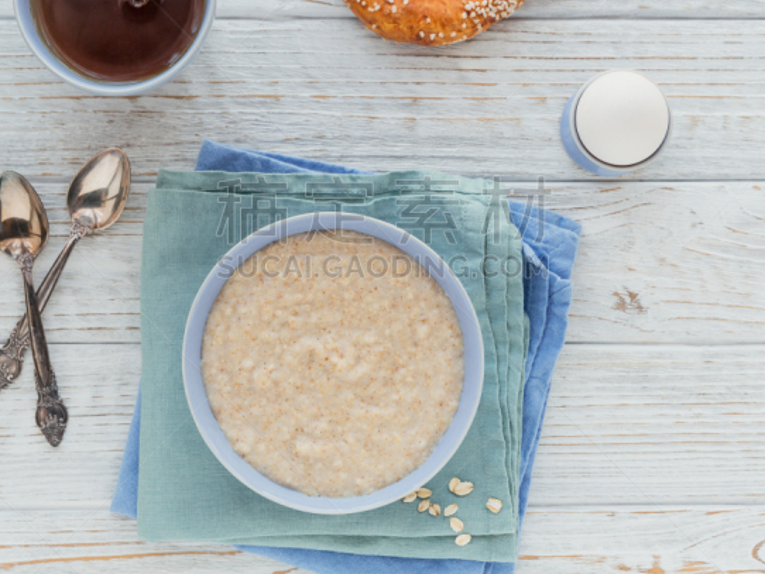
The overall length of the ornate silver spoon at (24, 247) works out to 5.7 inches.
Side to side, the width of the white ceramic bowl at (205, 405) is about 5.5 inches.
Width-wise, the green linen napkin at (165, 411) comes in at 7.9 inches.
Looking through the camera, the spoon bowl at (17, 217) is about 18.3 inches away.
